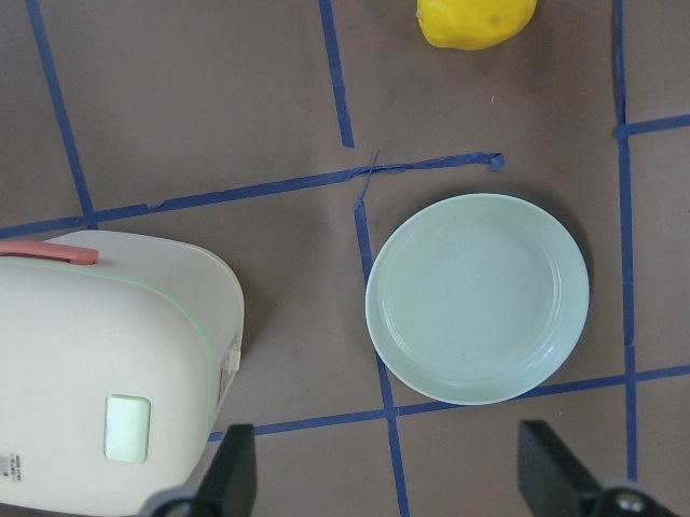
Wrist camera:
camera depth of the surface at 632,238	0.45 m
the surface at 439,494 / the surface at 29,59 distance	0.56 m
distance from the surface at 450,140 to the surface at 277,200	0.16 m
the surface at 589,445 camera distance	0.50 m
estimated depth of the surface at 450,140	0.44 m
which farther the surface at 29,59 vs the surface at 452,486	the surface at 452,486
